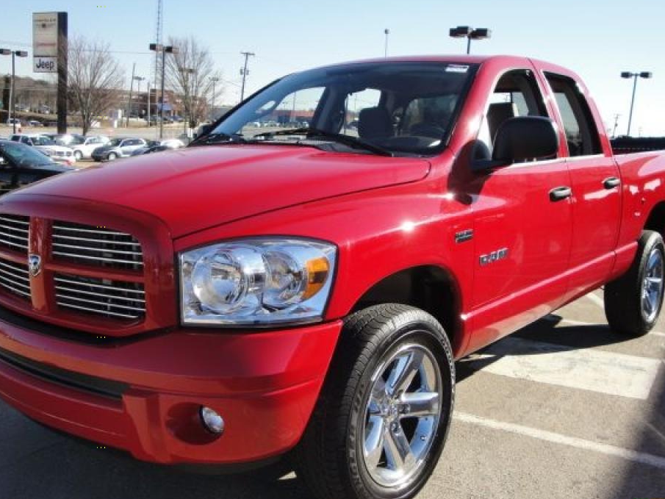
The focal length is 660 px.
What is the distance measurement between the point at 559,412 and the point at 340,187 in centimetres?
208

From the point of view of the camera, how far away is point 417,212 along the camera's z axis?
8.83ft

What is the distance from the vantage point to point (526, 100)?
3986mm

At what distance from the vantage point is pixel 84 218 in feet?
7.46

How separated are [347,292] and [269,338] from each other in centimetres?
35

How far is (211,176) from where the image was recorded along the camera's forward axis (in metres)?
2.60

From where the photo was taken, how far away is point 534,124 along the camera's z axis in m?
3.04

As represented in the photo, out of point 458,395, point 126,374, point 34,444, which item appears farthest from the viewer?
point 458,395

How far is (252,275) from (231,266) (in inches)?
2.9

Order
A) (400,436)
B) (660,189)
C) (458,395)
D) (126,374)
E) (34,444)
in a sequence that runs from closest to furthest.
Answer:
(126,374), (400,436), (34,444), (458,395), (660,189)

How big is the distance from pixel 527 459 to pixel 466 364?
1433 mm

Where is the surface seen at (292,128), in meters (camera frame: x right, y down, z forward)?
(-0.22, -0.67, 3.66)

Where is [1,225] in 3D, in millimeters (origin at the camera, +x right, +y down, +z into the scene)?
(-1375, -98, 2731)

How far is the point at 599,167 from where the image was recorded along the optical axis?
4233mm

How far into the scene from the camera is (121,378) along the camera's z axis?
211cm

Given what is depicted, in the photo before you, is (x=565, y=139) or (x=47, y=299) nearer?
(x=47, y=299)

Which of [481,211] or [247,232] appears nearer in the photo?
[247,232]

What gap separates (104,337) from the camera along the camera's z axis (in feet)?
7.43

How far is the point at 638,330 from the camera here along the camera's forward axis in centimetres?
520

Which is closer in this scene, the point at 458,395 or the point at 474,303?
the point at 474,303

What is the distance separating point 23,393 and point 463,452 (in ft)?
6.54

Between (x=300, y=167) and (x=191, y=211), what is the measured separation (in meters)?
0.61

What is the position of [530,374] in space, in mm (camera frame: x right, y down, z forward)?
(1307, 823, 4370)
